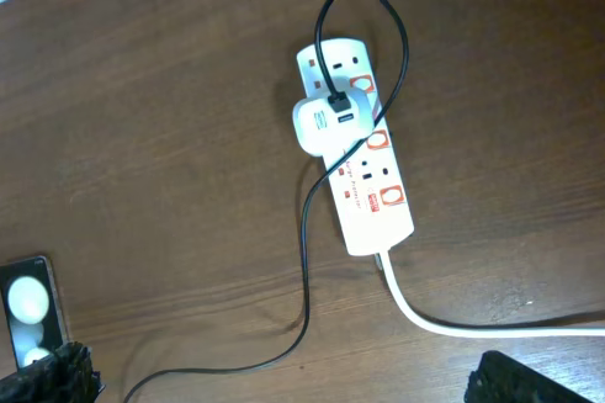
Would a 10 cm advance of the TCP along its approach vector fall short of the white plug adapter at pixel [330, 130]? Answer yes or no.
yes
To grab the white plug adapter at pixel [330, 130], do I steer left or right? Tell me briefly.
Going by the photo, right.
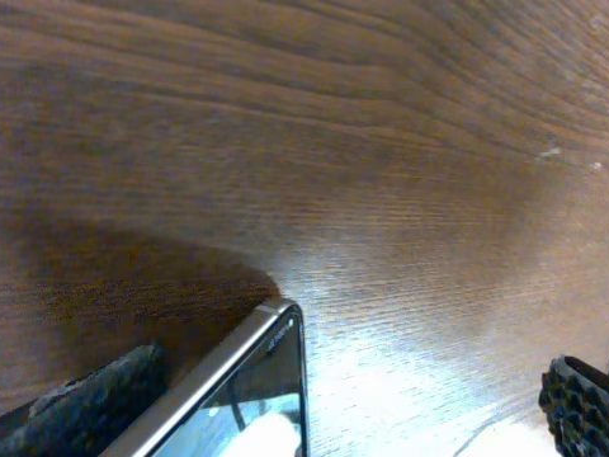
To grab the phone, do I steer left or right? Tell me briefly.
Going by the photo, left.
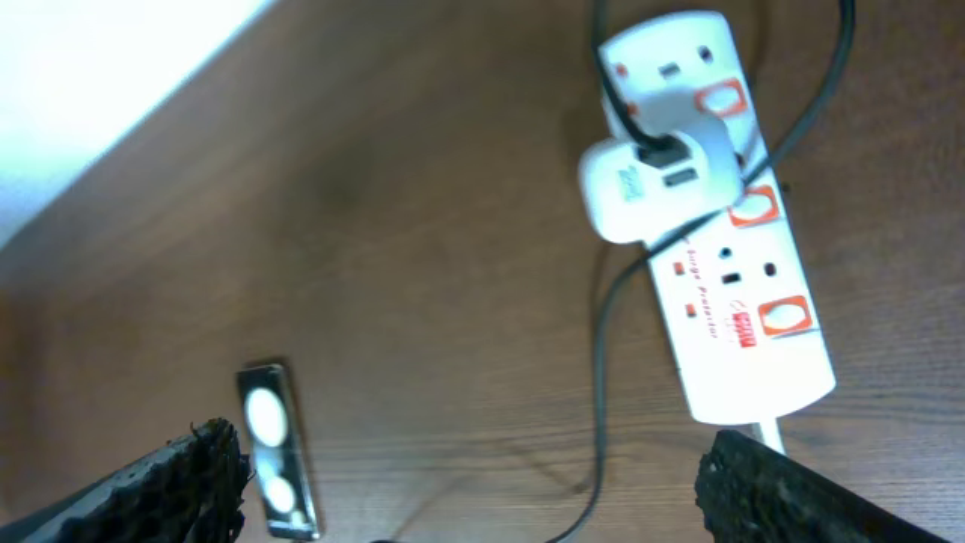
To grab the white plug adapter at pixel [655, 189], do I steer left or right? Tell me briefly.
Going by the photo, right.
